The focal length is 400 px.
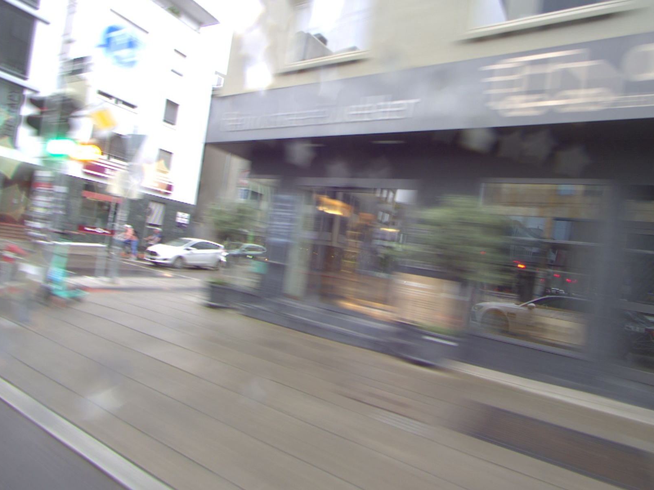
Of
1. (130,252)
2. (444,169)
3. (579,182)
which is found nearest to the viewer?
(579,182)

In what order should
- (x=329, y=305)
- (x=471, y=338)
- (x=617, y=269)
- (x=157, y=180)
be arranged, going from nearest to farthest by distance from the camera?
(x=617, y=269) < (x=471, y=338) < (x=329, y=305) < (x=157, y=180)

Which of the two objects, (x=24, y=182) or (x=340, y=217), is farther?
(x=24, y=182)

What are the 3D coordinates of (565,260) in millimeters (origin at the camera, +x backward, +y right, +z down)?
(-8251, 4947, 313)

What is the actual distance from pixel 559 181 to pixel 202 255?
17.0m

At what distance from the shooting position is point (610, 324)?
5.14m

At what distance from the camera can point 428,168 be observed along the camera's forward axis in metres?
6.87

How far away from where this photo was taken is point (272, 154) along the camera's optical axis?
355 inches

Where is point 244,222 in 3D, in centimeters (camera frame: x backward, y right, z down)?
(-823, -166, -43)

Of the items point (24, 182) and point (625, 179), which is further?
point (24, 182)

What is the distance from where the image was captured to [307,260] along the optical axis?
10499mm

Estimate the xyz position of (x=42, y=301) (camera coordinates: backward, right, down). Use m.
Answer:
(-6.29, -4.35, 0.83)

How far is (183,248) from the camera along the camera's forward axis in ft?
62.1

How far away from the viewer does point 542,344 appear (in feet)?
19.2

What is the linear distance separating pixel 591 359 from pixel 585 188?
2.28 meters

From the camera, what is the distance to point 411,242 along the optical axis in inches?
270

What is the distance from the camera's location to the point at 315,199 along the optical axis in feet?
34.3

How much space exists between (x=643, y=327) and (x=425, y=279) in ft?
20.6

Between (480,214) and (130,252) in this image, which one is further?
(130,252)

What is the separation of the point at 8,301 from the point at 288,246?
16.0ft

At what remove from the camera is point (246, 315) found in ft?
25.8

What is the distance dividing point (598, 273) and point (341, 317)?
13.3 ft

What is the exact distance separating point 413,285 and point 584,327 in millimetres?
2506
